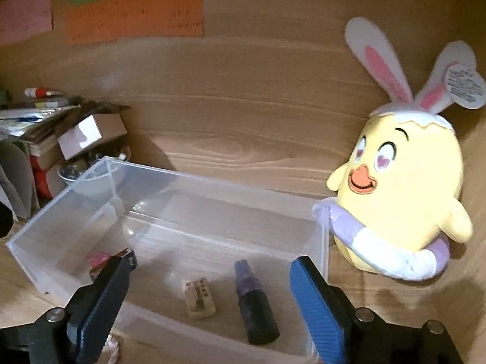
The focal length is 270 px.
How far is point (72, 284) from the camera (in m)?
0.173
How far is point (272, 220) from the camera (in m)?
0.275
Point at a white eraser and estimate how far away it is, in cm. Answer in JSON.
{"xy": [199, 298], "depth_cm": 22.7}
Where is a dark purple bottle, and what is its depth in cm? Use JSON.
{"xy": [254, 309], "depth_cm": 20.3}
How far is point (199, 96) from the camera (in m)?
0.330
